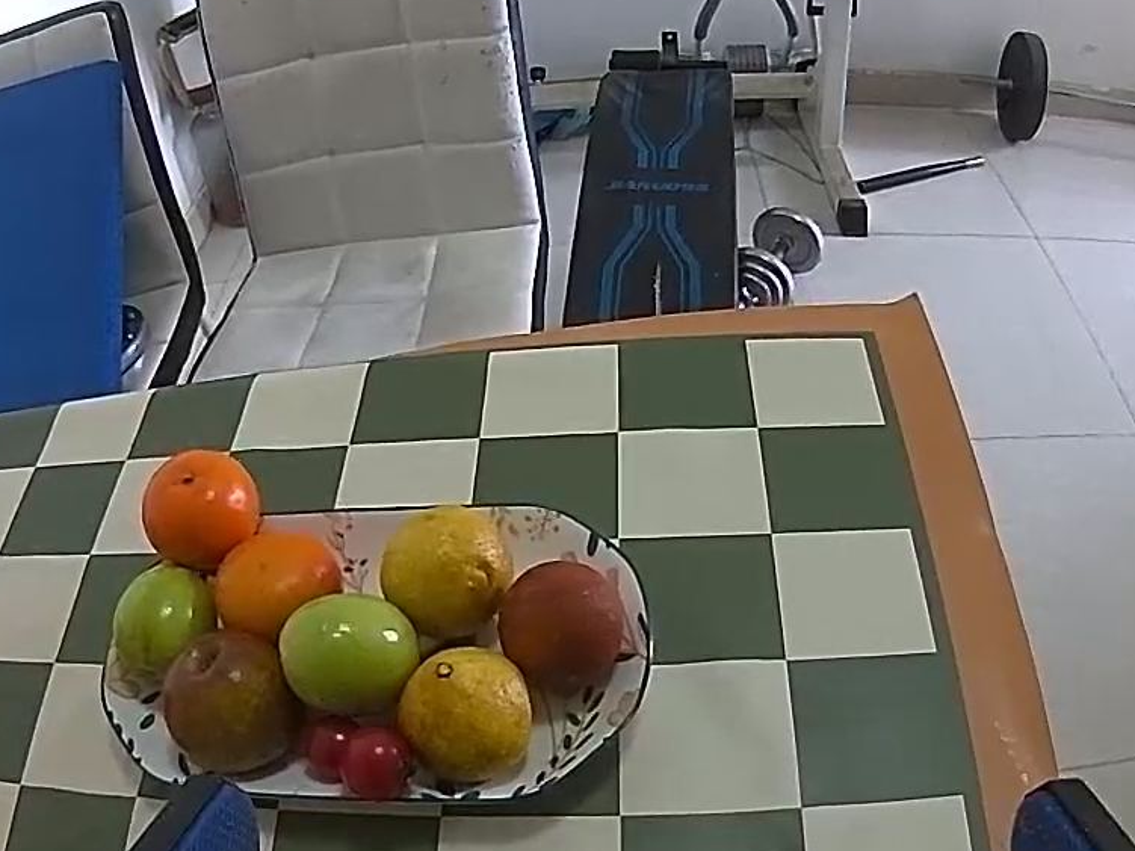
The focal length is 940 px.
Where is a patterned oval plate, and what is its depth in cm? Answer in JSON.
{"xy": [575, 724], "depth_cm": 40.1}
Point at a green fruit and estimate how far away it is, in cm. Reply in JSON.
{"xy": [348, 650], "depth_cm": 36.9}
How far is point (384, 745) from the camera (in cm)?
35.8
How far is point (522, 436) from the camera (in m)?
0.524
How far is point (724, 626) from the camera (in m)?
0.441
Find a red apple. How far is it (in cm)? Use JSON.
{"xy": [374, 759], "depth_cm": 35.6}
